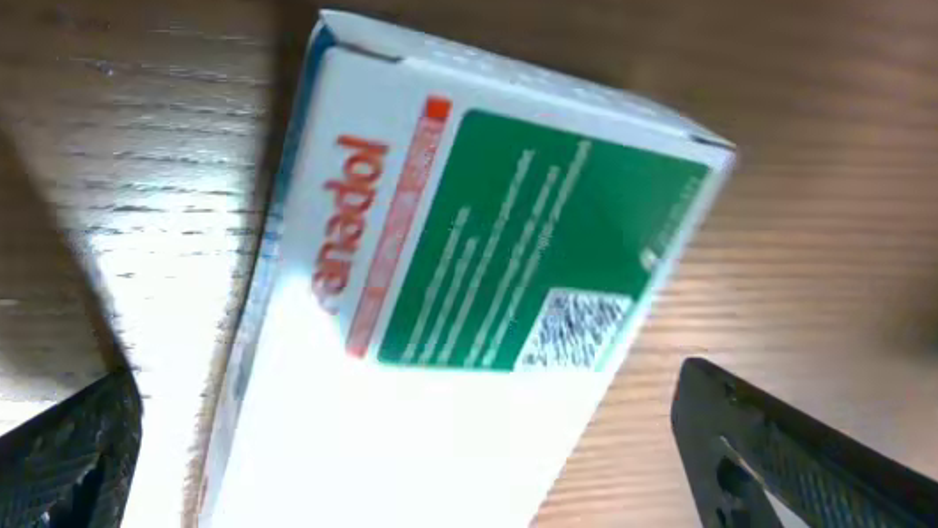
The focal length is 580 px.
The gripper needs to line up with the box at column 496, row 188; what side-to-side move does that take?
right: 1.3 centimetres

